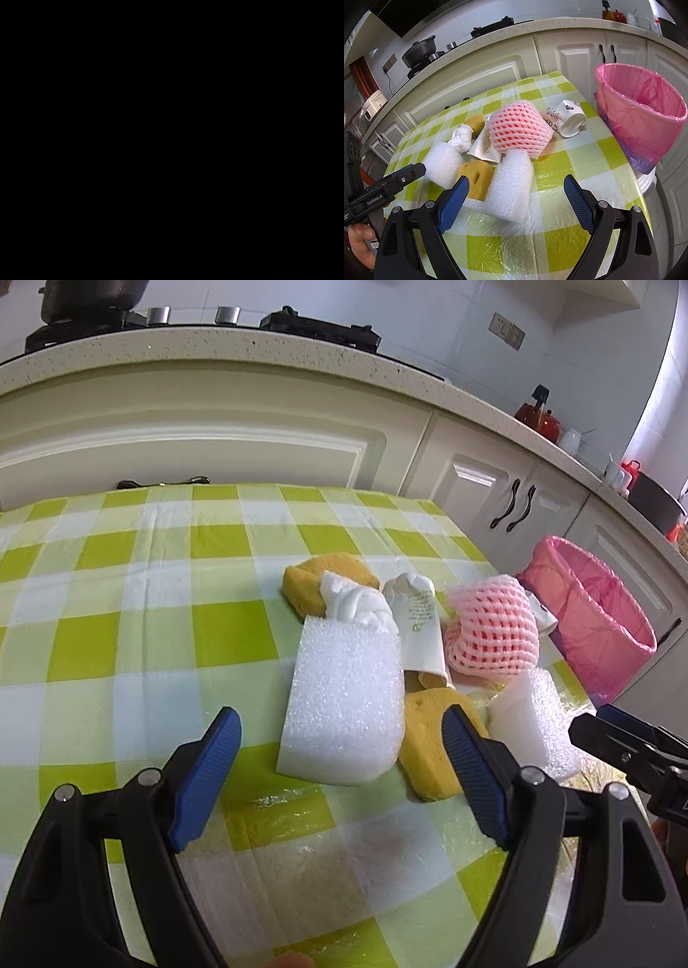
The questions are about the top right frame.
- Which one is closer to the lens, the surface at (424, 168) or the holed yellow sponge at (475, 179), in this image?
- The closer one is the surface at (424, 168).
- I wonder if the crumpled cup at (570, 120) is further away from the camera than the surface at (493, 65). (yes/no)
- no
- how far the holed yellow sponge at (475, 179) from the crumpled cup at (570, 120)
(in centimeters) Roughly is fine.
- Estimated: 17 centimeters.
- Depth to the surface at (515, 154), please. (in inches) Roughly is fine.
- About 6 inches.
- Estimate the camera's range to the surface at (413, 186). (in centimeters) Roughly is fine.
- Somewhere near 25 centimeters.
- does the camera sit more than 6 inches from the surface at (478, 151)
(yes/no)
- yes
